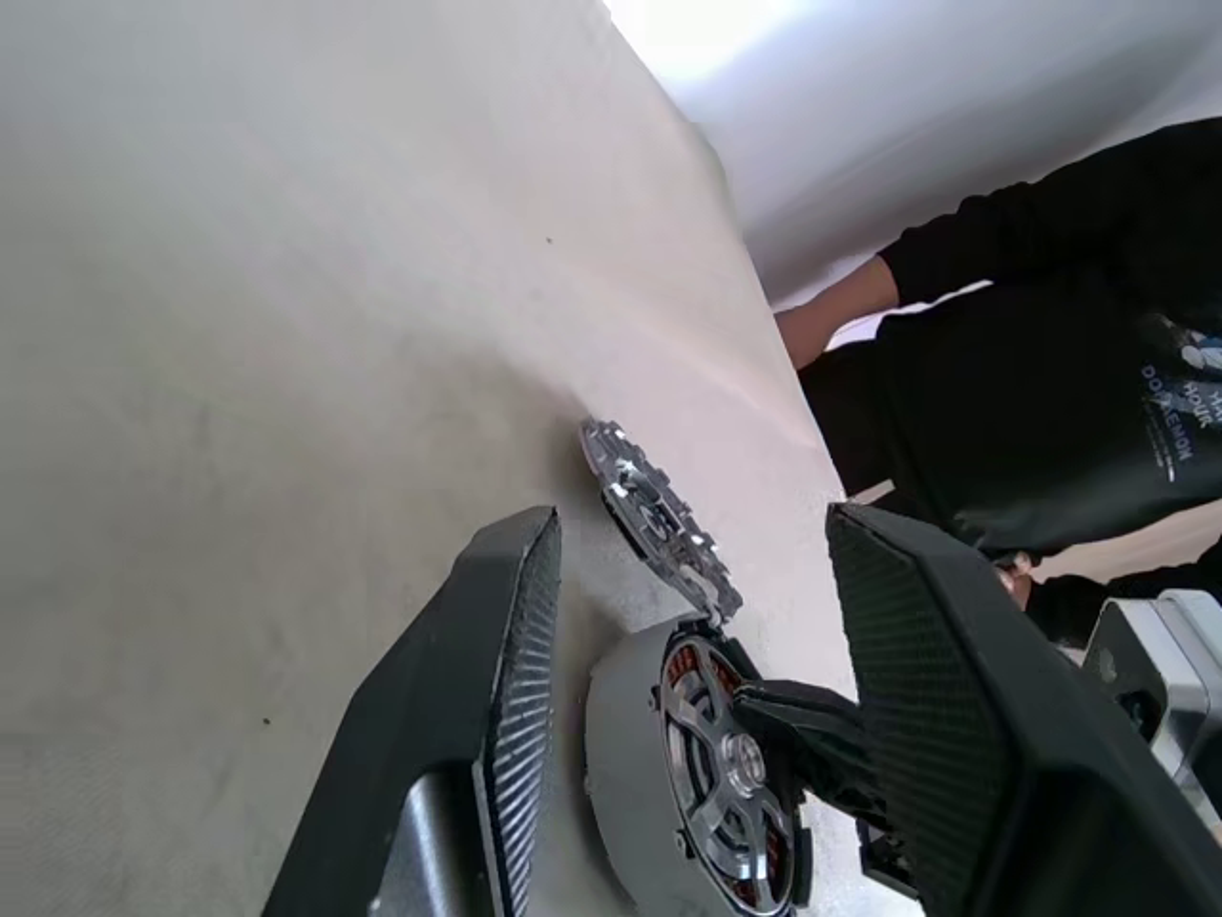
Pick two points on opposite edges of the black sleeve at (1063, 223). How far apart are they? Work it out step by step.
Actual size ~ 9.9 cm
Edges: (1047, 176), (1076, 259)
Apparent size = sqrt((1076 - 1047)**2 + (259 - 176)**2) = 88 px
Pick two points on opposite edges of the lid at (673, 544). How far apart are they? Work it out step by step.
Actual size ~ 8.5 cm
Edges: (584, 421), (728, 619)
Apparent size = sqrt((728 - 584)**2 + (619 - 421)**2) = 245 px
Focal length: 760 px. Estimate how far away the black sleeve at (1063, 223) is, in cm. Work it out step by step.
Depth = focal length * actual size / apparent size = 760 * 9.9 / 88 = 85.5 cm
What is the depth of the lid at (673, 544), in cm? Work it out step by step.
Depth = focal length * actual size / apparent size = 760 * 8.5 / 245 = 26.4 cm
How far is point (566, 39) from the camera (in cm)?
49.9
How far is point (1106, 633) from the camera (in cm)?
22.5
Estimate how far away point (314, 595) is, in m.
0.150
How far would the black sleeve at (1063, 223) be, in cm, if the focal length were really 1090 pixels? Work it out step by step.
Depth = focal length * actual size / apparent size = 1090 * 9.9 / 88 = 122.6 cm
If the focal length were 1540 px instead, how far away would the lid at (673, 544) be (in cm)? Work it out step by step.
Depth = focal length * actual size / apparent size = 1540 * 8.5 / 245 = 53.4 cm
